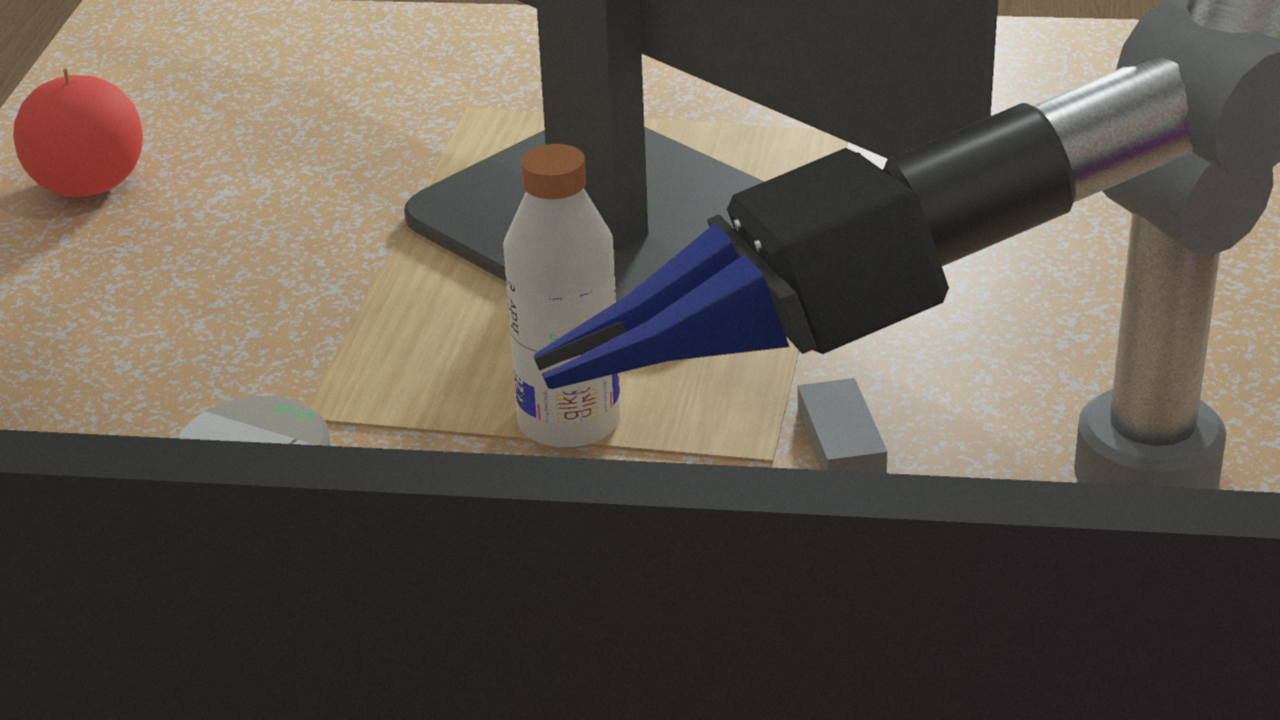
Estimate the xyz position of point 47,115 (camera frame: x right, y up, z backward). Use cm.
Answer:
(-34.5, 14.3, -128.4)

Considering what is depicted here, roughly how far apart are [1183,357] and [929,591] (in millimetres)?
433

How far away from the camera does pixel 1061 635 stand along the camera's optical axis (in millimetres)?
613

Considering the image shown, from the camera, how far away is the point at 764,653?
0.630 meters

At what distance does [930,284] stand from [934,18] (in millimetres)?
249

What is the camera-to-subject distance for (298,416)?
87.5 centimetres

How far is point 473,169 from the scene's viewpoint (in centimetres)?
131.5

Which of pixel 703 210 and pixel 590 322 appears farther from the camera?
pixel 703 210

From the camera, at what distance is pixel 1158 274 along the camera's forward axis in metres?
0.980

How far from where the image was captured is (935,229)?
823 mm

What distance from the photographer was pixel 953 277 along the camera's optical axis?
4.008ft

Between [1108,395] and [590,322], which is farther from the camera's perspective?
[1108,395]

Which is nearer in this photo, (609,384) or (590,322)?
(590,322)

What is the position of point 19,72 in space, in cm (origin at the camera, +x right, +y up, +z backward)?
(-95.5, 44.3, -339.0)

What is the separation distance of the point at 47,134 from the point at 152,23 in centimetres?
26.1

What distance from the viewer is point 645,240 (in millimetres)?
1242

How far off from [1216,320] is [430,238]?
0.440 m
